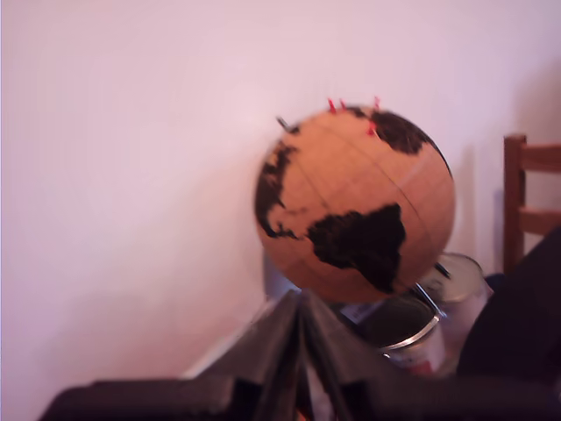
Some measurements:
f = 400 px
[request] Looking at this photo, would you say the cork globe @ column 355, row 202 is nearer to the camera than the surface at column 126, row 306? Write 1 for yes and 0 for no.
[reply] 1
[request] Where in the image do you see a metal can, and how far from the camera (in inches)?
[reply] column 413, row 338, 20.7 in
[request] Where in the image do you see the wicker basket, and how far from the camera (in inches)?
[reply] Wicker basket not found
